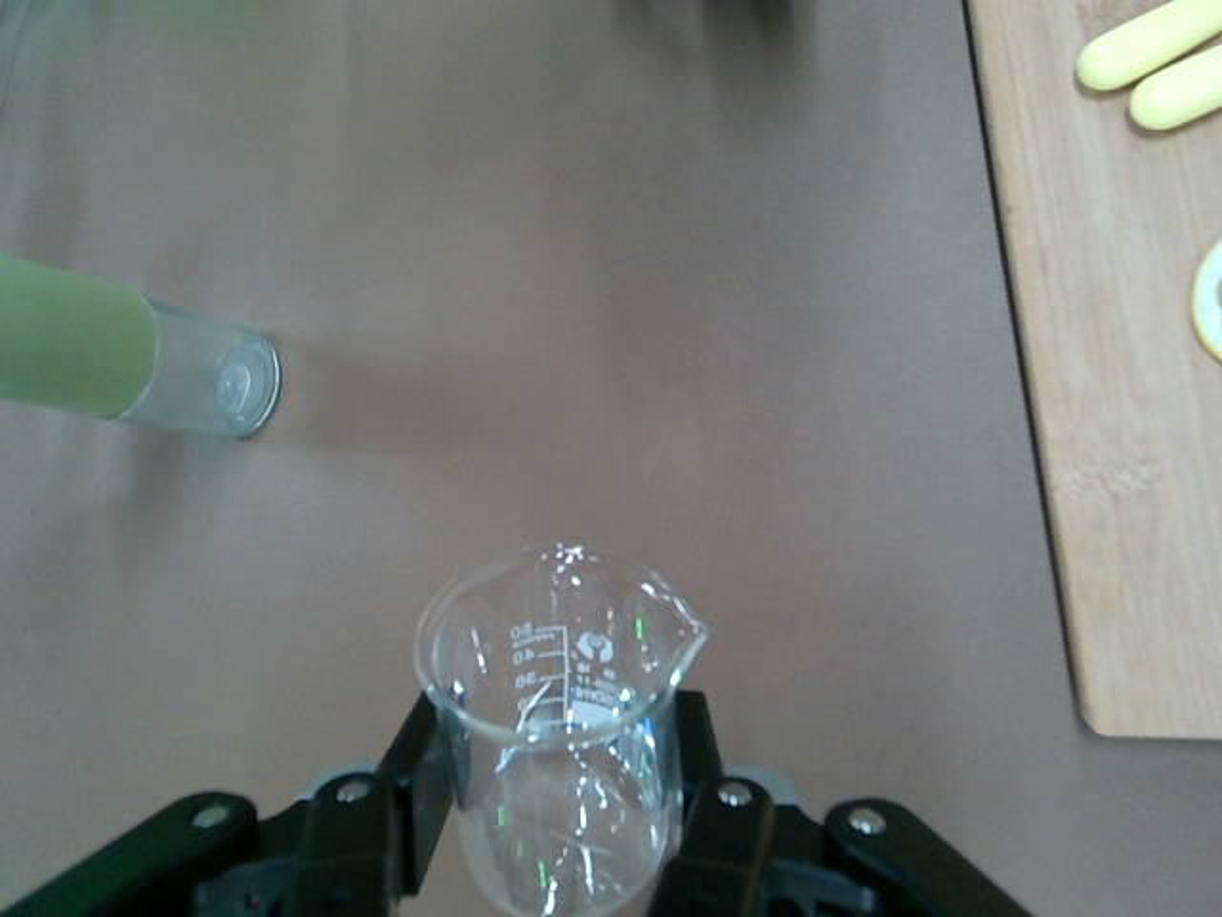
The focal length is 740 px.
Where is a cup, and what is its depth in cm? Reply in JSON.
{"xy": [96, 348], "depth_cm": 36.6}
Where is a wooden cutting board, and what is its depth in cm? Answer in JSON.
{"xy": [1110, 205], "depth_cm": 27.7}
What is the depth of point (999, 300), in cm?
30.5
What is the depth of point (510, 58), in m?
0.419
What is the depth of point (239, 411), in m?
0.451
